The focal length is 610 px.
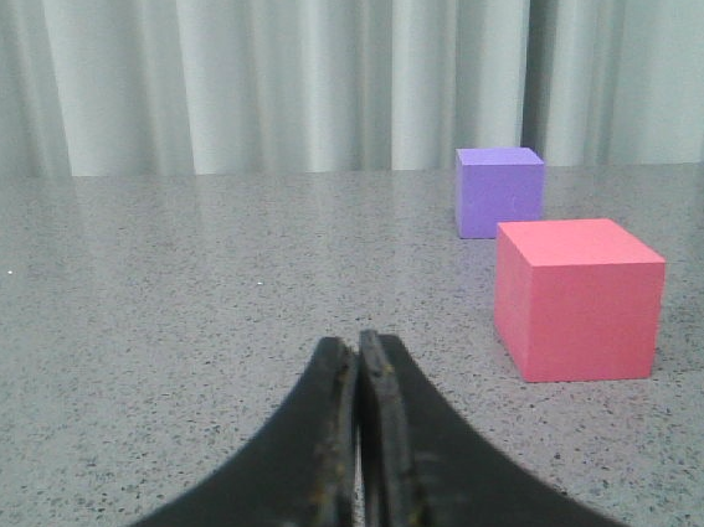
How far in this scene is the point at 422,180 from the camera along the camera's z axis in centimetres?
64.6

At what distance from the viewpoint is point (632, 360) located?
0.288 meters

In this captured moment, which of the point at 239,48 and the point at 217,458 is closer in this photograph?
the point at 217,458

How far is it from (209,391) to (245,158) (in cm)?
46.9

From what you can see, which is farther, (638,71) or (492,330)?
(638,71)

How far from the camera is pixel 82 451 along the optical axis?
0.842 feet

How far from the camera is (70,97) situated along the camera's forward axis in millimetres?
668

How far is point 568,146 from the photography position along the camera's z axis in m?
0.690

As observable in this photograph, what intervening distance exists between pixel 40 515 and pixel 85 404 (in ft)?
0.224

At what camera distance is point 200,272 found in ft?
1.412

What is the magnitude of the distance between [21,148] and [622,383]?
699 mm

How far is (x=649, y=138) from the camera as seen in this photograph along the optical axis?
27.54 inches

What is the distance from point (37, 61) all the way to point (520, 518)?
75.8 cm

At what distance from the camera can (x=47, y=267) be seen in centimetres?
45.0

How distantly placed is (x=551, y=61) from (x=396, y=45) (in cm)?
17.4

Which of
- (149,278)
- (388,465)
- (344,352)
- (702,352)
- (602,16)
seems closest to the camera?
(388,465)

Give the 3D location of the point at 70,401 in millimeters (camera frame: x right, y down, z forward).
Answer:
(-131, 64, 290)

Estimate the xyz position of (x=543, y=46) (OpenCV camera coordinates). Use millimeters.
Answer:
(212, -241, 667)

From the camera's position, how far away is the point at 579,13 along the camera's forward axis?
0.636m

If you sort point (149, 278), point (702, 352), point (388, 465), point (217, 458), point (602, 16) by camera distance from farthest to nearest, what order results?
point (602, 16) > point (149, 278) > point (702, 352) > point (217, 458) > point (388, 465)

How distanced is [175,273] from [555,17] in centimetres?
49.0

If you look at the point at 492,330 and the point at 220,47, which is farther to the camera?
the point at 220,47

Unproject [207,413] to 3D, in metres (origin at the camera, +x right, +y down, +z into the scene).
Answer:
(-0.064, 0.067, 0.277)
